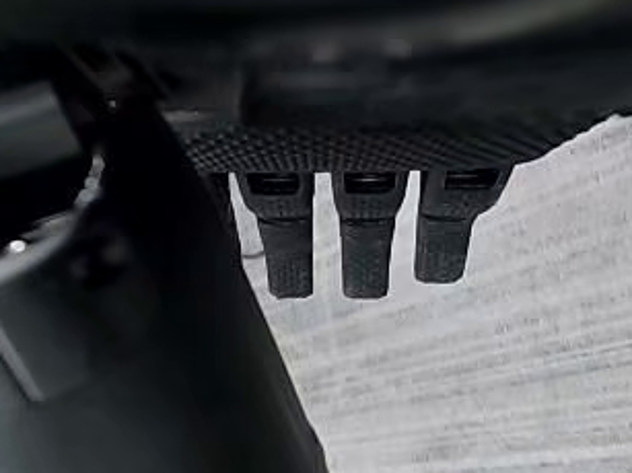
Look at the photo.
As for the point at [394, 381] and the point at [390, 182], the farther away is the point at [394, 381].
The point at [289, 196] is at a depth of 12.8 centimetres.
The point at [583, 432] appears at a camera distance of 61.2 centimetres.
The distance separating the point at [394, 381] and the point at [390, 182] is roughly 69.2 centimetres.
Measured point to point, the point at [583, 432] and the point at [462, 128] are 62.8 centimetres apart.
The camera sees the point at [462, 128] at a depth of 8.1 centimetres.
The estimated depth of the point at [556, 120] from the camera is 7.3 centimetres.
